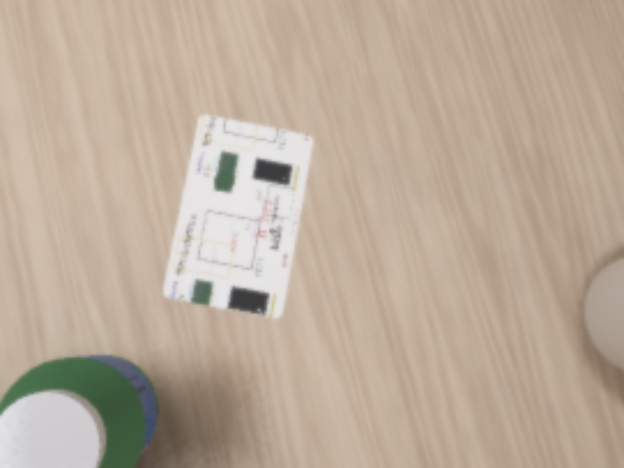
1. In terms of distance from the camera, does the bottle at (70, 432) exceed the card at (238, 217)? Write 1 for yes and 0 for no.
0
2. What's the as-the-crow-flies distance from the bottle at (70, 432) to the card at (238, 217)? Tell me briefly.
Roughly 5.9 in.
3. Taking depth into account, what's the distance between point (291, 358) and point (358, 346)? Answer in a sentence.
It comes to 1.2 in.
